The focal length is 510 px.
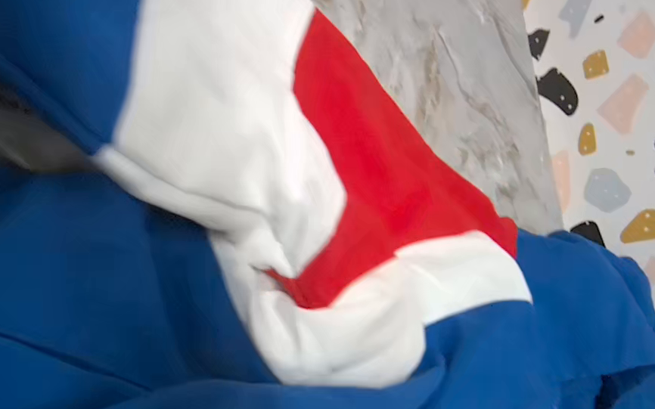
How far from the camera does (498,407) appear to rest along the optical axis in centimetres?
22.0

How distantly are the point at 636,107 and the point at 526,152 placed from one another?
0.380 feet

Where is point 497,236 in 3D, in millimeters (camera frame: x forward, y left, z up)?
(283, -86, -18)

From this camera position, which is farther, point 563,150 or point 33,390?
point 563,150

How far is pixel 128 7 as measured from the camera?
13.5 cm

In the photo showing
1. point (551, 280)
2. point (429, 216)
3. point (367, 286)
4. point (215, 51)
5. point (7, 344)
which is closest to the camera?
point (7, 344)

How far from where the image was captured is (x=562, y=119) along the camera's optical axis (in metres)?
0.54

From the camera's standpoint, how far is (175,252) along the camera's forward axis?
153 mm

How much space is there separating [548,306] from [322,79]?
18.9cm

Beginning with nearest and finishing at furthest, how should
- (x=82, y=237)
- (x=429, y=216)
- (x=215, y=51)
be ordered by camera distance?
1. (x=82, y=237)
2. (x=215, y=51)
3. (x=429, y=216)

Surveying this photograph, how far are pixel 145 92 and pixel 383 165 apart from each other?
11.9 cm

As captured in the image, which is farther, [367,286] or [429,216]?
[429,216]

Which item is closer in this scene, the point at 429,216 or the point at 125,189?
the point at 125,189

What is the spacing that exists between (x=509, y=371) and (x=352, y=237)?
3.92 inches

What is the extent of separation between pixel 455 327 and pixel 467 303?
14 millimetres

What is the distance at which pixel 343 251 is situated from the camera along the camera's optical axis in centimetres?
18.5

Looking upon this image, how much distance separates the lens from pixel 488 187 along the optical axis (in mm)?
398

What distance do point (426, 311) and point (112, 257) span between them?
125 millimetres

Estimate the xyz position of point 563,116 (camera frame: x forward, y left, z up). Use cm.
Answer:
(54.4, -21.7, 7.2)

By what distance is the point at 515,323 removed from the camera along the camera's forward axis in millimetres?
245

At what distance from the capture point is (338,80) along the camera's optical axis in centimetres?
22.2

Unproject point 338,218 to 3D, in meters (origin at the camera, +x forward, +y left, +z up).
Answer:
(0.185, -0.003, -0.006)

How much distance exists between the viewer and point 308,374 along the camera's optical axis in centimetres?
16.3
